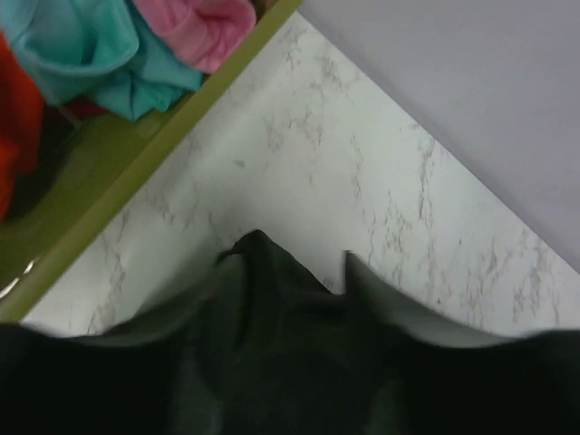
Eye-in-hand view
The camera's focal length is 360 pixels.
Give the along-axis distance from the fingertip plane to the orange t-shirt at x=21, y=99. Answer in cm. 9.4 centimeters ahead.
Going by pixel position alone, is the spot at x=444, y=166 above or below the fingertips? In the image, the spot at x=444, y=166 is above the fingertips.
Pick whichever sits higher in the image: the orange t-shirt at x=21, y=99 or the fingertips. The orange t-shirt at x=21, y=99 is higher in the image.
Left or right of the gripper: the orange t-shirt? Confirmed: left.
